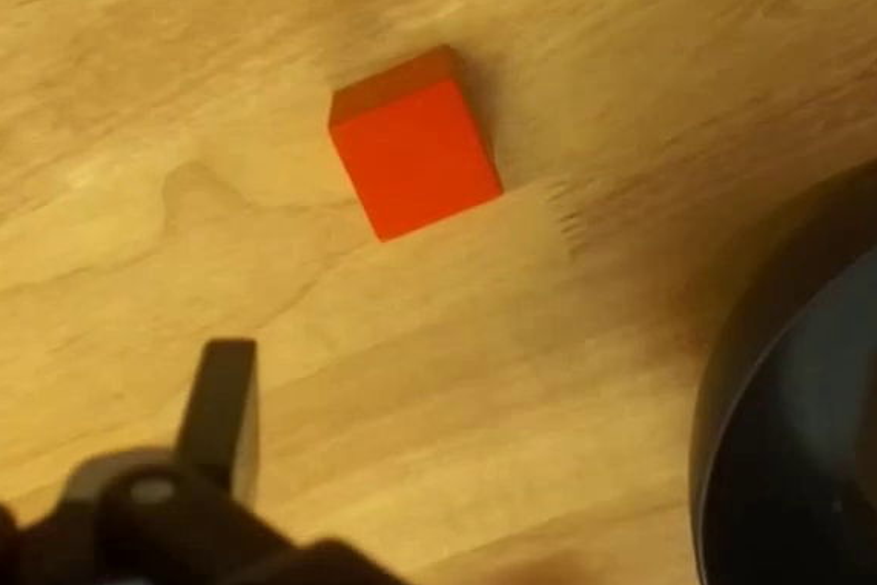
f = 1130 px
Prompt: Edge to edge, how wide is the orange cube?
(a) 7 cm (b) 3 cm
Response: (b) 3 cm

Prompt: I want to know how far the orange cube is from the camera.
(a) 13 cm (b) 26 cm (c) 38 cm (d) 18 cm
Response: (b) 26 cm

